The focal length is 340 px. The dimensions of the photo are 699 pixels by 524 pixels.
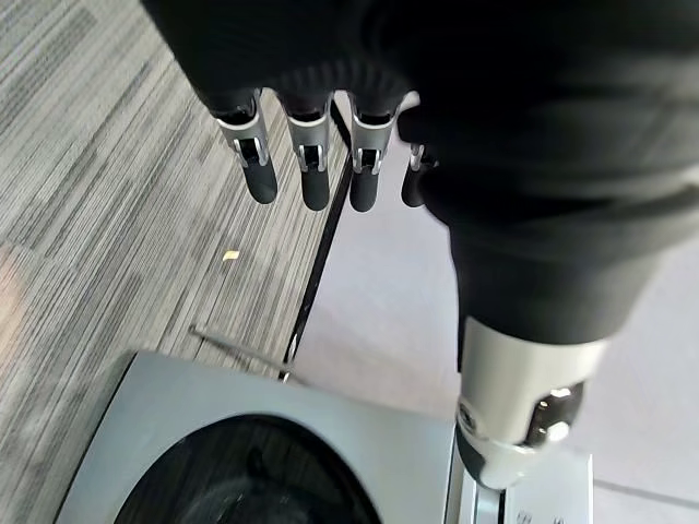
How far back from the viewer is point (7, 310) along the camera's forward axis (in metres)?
0.530

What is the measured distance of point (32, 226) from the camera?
55.5 cm

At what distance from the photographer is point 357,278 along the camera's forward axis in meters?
1.225

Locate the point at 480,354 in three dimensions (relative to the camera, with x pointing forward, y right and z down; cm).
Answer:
(7.6, 2.8, 1.6)

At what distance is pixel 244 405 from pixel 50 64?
65.5cm

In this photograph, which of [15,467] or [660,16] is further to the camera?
[15,467]

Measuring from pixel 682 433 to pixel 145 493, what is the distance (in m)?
1.063

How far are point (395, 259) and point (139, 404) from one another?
2.791 ft

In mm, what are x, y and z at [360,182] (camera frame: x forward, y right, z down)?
(166, 3, -48)

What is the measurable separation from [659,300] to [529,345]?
1101 mm

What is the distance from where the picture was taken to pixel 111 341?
67.2cm

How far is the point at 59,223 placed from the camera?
23.17 inches

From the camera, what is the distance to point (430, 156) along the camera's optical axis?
0.234ft

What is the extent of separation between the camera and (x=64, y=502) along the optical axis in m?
0.582

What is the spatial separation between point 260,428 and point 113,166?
57.3 cm

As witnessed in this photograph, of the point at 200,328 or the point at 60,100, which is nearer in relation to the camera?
the point at 60,100

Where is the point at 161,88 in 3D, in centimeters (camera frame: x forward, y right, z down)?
(73.9, -42.1, -41.7)

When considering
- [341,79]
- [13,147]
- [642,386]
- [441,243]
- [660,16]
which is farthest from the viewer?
[441,243]

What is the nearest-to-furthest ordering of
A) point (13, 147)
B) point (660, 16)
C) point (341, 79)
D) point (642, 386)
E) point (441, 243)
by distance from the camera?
point (660, 16) → point (341, 79) → point (13, 147) → point (642, 386) → point (441, 243)

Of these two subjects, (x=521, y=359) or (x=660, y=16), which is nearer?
(x=660, y=16)

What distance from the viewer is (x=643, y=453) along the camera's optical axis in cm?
75.1

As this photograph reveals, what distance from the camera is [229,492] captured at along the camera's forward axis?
470 mm

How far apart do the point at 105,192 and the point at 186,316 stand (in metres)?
0.309
